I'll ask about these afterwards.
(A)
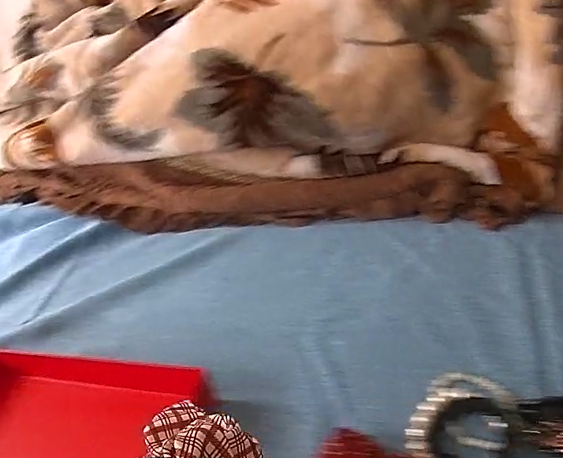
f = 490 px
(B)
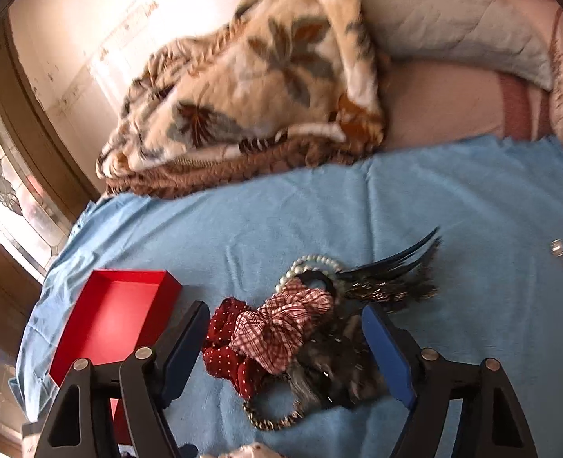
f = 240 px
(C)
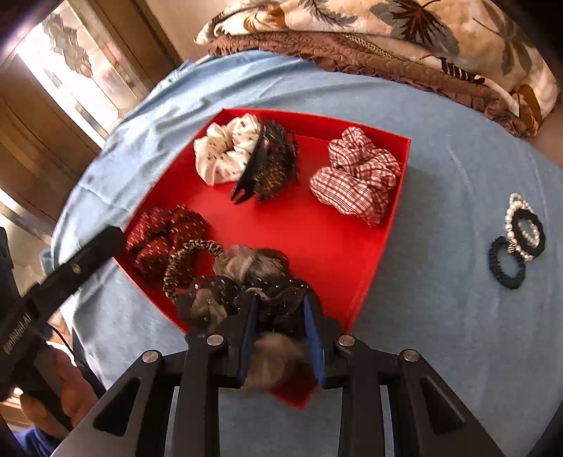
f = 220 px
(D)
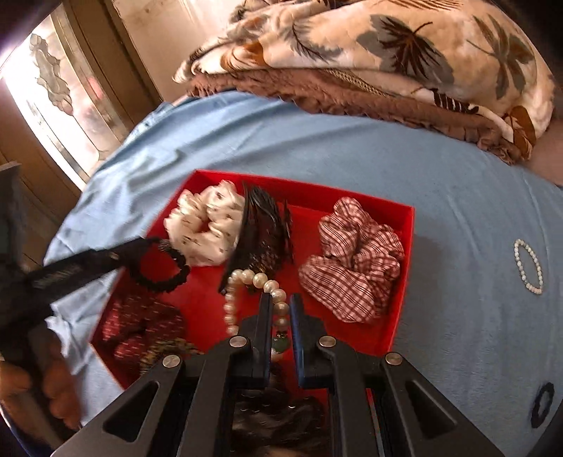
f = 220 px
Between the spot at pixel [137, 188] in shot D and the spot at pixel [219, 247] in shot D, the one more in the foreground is the spot at pixel [219, 247] in shot D.
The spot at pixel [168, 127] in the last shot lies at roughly 0.41 meters from the camera.
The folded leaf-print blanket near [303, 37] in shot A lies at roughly 0.40 meters from the camera.
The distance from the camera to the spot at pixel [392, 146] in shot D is 0.24 meters.
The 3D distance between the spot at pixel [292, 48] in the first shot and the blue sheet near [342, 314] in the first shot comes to 0.23 meters.
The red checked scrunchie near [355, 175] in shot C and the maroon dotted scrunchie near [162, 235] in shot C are 0.18 meters apart.
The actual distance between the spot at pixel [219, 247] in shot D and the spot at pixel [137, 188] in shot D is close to 0.23 meters.
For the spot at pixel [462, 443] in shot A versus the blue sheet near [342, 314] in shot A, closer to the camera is the spot at pixel [462, 443] in shot A.
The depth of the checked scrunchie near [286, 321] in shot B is 0.14 meters.
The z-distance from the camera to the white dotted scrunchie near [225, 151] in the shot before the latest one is 0.21 meters.
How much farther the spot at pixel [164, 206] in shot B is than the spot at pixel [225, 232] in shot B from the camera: 0.14 meters.
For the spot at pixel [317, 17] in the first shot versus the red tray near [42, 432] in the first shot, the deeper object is the spot at pixel [317, 17] in the first shot.
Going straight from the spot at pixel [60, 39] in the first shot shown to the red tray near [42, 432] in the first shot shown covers 0.60 meters.
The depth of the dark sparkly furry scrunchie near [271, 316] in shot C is 0.10 meters.
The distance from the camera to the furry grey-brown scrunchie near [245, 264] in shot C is 0.12 meters.
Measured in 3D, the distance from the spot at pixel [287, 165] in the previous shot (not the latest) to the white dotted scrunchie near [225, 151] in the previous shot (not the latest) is 0.08 meters.
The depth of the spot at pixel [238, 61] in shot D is 0.29 meters.
